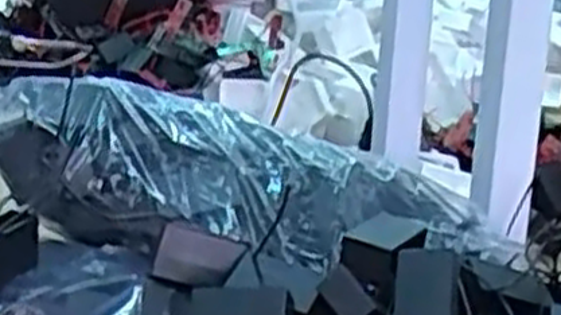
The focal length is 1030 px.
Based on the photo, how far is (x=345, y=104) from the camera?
46.87 inches

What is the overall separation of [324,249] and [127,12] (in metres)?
0.793

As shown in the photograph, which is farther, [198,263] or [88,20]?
[88,20]

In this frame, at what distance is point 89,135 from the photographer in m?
0.586

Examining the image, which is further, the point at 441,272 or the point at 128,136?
the point at 128,136

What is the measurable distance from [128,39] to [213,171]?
2.244 ft

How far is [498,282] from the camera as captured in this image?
550 mm

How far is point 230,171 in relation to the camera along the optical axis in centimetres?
59.7

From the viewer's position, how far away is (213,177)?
588mm

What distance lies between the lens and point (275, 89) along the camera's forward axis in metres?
1.230

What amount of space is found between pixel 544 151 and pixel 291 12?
46.9 cm

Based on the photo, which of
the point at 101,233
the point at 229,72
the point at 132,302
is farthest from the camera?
the point at 229,72

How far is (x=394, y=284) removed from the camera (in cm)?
53.3

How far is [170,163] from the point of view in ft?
1.915

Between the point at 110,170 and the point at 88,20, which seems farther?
the point at 88,20

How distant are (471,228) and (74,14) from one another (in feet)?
2.620

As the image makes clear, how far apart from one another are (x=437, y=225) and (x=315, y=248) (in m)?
0.085

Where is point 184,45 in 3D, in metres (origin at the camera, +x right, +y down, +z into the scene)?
(-0.114, -0.134, 1.228)

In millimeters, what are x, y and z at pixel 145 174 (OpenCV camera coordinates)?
(-75, 9, 579)

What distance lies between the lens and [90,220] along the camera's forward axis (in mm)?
583

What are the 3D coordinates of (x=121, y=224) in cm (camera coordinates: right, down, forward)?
(-8.9, 3.7, 57.8)

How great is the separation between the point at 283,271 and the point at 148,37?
29.43 inches

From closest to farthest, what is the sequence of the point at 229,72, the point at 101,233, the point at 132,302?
the point at 132,302, the point at 101,233, the point at 229,72
